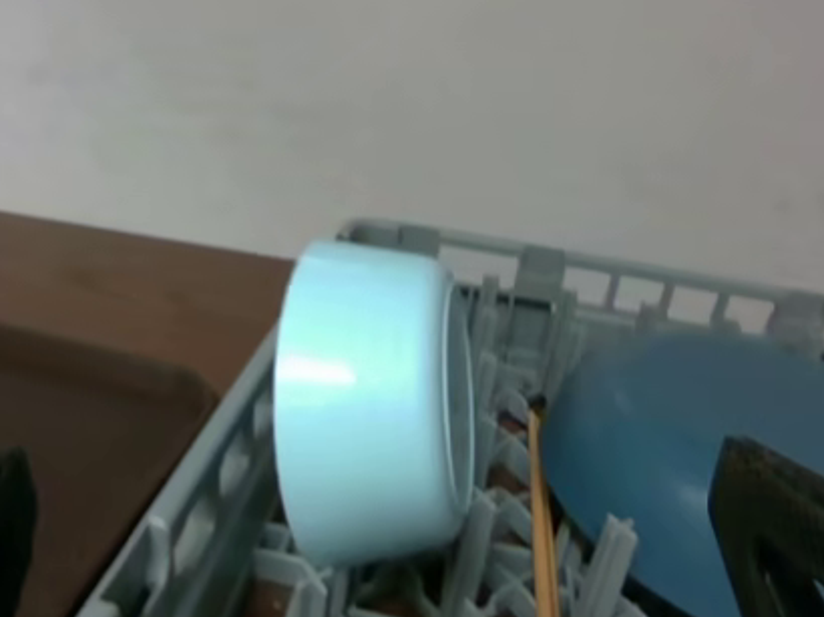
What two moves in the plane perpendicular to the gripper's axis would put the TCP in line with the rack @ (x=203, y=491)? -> Left: 66 millimeters / down: 107 millimeters.
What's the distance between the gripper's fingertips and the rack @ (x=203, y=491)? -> 167 millimeters.
